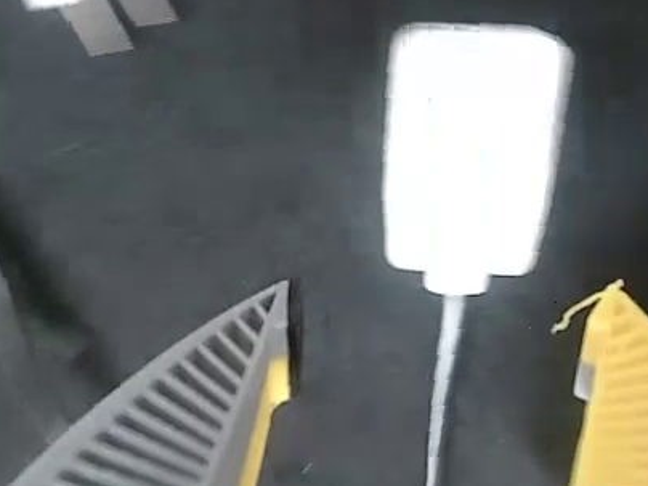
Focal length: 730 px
Under 0.1 metres from the camera, point (382, 393)?
A: No
B: Yes
-> A
how far away is point (416, 369) from the camera in this shot
A: 0.179 metres
B: 0.109 metres
-> A
Give me the range from the camera to point (416, 461).
A: 0.096 metres
B: 0.049 metres
C: 0.366 metres
D: 0.187 metres
-> D
I'd like the distance from the camera to point (50, 422).
A: 0.095 metres
B: 0.205 metres
-> B
Depth estimate for point (194, 384), please.
A: 0.050 metres
B: 0.103 metres
C: 0.211 metres
-> B
does point (435, 108) exceed 0.2 metres in distance from the camera
A: Yes
B: No
-> B
Less than 0.3 metres from the camera: is that where point (422, 145) is?
A: Yes
B: No
-> A
